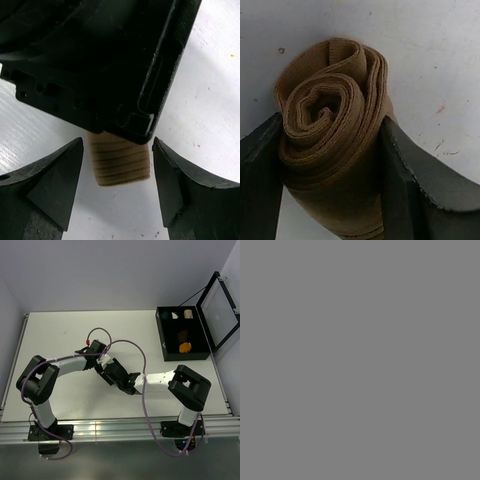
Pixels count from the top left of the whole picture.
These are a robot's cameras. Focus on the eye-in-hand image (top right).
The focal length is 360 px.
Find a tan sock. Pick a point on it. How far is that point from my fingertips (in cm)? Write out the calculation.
Where the fingertips would meet: pixel (332, 122), depth ≈ 14.9 cm
Tan sock: pixel (330, 123), depth ≈ 13.0 cm
Ahead = object depth - fingertip depth = 13.0 - 14.9 = -1.9 cm
Right of the fingertips ≈ 0.0 cm
Down from the fingertips ≈ -0.2 cm
Total distance = √(ahead² + right² + down²) = √((-1.9)² + 0.0² + (-0.2)²) = 1.9 cm
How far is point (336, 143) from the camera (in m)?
0.123
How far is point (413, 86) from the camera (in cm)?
18.2
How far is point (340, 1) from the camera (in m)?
0.141
